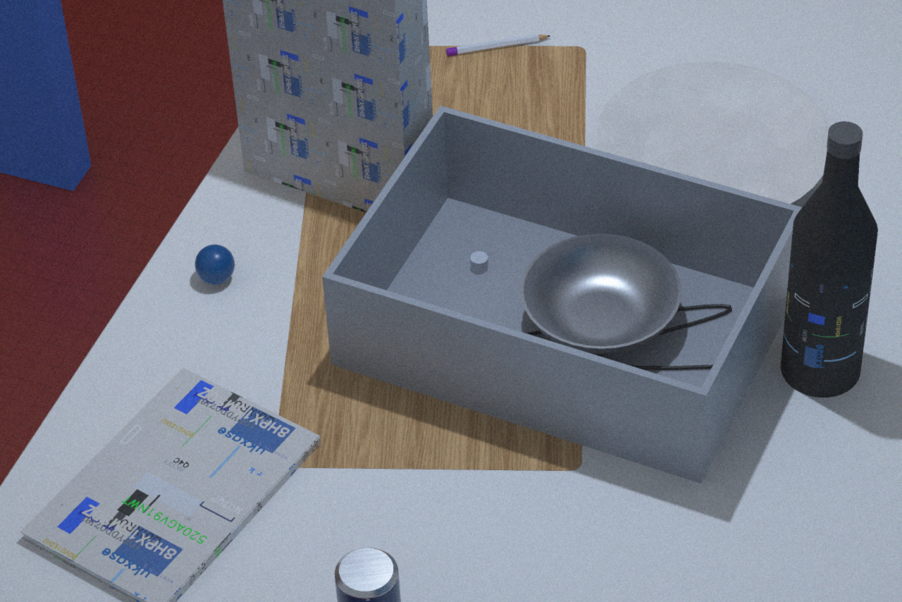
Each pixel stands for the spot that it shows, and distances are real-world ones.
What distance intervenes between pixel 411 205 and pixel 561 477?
33.8 centimetres

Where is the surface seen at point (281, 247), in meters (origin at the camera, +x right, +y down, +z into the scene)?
(-0.171, -0.054, 2.522)

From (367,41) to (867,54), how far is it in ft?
2.03

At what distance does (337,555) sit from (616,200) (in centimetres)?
47.1

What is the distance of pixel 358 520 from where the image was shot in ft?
7.45

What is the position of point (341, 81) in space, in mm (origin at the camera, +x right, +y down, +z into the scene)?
(-107, -214, 2434)

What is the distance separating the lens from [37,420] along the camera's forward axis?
358.3cm

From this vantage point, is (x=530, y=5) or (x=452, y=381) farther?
(x=530, y=5)

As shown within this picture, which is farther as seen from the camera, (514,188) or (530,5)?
(530,5)

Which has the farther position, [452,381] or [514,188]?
[514,188]

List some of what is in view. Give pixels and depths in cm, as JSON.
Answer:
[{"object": "bowl", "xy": [600, 292], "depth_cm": 244.6}, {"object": "ball", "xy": [214, 264], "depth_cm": 246.0}]

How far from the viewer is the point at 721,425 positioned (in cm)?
229.8

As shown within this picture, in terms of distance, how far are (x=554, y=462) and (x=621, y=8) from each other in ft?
2.18

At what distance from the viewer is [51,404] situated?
3603 millimetres

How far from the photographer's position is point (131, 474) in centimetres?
230.4

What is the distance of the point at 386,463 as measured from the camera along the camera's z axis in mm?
2316

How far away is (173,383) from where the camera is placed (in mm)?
2382

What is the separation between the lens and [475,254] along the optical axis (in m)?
2.48
